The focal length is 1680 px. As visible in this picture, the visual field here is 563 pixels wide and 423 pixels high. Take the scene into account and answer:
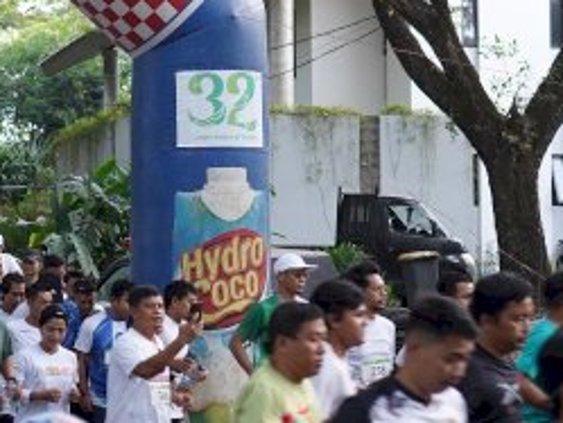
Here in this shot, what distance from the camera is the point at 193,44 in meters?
12.5

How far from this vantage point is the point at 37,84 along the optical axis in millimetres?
54349

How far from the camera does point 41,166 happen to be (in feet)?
109

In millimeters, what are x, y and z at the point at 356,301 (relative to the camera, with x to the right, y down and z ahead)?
(322, 396, 7393)

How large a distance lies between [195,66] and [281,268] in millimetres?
2098

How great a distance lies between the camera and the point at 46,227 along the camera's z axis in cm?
2325

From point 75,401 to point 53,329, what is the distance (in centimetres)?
83

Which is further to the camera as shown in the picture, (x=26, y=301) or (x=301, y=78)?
(x=301, y=78)

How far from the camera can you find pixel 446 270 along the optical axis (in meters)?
11.4

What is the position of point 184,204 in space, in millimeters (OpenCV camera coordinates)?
(-730, -51, 12579)

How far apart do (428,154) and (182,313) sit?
1928cm

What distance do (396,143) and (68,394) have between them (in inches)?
740

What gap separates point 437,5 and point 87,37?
2120 cm

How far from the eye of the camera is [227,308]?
12.6 metres

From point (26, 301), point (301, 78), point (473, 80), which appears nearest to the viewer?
point (26, 301)

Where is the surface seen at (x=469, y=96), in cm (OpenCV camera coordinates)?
(168, -104, 1542)

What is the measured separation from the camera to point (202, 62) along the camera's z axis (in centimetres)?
1253

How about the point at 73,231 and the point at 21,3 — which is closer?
the point at 73,231

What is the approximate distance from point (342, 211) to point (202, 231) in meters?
12.7

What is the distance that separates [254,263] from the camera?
12759mm

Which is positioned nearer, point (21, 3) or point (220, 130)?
point (220, 130)

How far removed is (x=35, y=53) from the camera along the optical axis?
59.1 m

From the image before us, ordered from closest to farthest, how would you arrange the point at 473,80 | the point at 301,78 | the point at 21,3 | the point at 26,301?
the point at 26,301
the point at 473,80
the point at 301,78
the point at 21,3
